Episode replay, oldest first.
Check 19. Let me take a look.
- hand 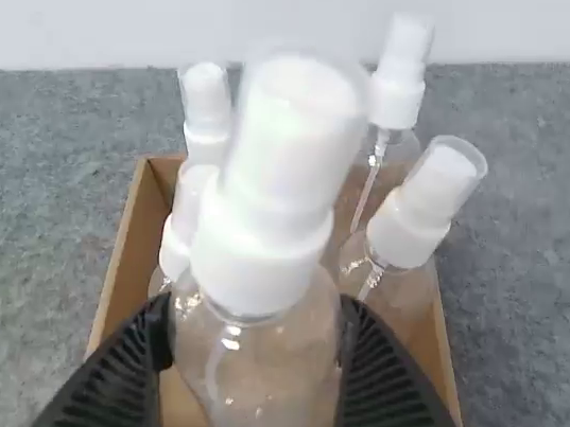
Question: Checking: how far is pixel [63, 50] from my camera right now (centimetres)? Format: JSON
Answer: {"value_cm": 36.7}

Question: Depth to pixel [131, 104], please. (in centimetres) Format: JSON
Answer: {"value_cm": 35.4}

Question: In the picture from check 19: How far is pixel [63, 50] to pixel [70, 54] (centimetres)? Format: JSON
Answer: {"value_cm": 0.6}

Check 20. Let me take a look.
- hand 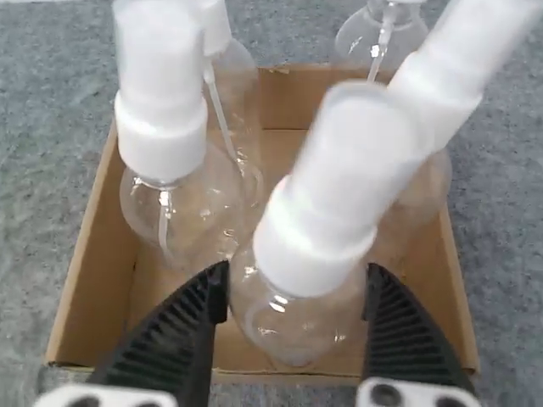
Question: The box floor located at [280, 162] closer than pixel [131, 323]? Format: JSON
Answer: {"value": false}

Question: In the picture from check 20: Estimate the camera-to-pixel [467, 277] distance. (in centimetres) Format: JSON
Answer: {"value_cm": 20.1}

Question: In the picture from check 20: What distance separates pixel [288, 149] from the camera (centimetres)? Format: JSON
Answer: {"value_cm": 23.9}

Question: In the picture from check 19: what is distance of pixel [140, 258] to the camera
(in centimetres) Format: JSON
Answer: {"value_cm": 24.9}

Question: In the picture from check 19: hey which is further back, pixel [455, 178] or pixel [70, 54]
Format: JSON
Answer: {"value": "pixel [70, 54]"}

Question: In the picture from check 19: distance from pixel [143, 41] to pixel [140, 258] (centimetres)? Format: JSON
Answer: {"value_cm": 19.8}

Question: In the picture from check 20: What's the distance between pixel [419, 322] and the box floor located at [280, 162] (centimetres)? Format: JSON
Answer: {"value_cm": 15.3}

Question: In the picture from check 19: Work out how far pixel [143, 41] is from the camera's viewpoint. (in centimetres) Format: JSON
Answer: {"value_cm": 36.7}

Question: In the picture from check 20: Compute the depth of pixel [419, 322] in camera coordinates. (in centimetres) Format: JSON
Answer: {"value_cm": 9.7}

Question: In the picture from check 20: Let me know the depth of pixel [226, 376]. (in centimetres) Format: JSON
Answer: {"value_cm": 14.8}

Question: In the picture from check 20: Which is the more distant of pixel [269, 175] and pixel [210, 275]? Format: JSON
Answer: {"value": "pixel [269, 175]"}

